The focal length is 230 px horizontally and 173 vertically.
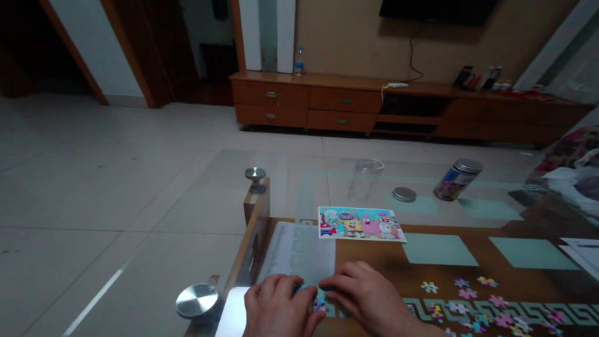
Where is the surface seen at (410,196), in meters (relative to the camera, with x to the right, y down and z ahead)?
(0.257, 0.086, 0.512)

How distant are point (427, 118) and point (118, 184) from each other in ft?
6.15

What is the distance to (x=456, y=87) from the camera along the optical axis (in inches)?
68.70

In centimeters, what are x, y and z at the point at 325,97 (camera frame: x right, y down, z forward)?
(17.1, -59.5, 153.8)

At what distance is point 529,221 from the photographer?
0.65 metres

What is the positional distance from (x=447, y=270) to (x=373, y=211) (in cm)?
48.7

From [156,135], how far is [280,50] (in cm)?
111.8

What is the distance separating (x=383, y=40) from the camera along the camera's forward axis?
1621mm

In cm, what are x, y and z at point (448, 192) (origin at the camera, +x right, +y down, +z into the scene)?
(33.2, 6.9, 48.9)

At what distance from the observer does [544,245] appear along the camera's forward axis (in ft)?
1.30

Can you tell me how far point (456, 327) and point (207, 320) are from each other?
348 millimetres

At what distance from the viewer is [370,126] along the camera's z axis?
1636 millimetres

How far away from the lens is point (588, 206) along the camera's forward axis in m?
0.48

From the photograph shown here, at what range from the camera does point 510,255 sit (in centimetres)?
36.6

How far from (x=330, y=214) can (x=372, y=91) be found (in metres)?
1.39

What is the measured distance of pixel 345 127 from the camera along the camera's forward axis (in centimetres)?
165.3

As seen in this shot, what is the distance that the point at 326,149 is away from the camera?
1593 mm

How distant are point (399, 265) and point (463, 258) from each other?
0.38 metres
